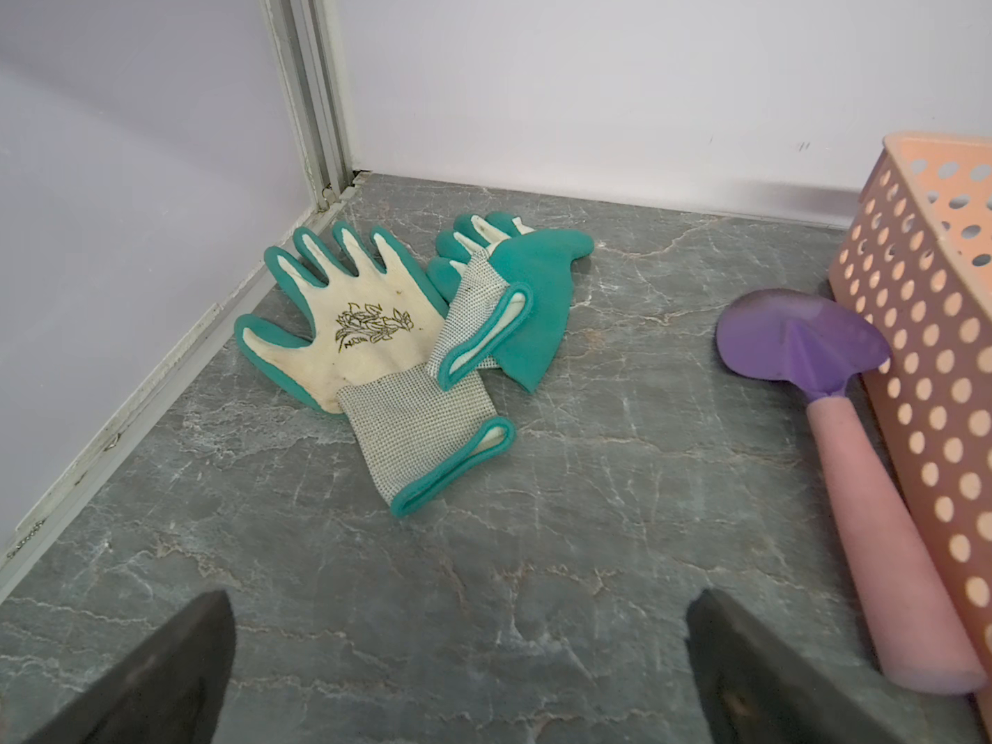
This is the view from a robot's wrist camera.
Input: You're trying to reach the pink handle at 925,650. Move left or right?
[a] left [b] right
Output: [b]
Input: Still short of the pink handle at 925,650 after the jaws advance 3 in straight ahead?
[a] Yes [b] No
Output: [b]
